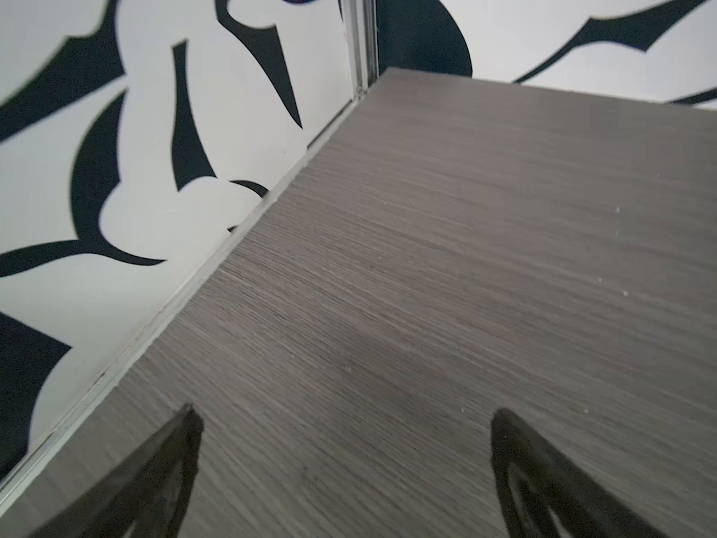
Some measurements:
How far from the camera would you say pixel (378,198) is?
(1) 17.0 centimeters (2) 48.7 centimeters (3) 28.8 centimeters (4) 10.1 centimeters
(3)
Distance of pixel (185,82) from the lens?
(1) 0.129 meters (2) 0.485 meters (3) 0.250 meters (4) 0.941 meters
(3)
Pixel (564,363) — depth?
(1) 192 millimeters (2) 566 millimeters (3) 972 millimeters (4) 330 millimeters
(1)
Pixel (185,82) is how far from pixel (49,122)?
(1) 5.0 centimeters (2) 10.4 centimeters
(2)
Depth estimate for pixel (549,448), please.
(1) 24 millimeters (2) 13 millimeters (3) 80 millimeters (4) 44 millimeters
(3)
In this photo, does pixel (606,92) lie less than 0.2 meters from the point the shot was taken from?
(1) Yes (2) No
(2)
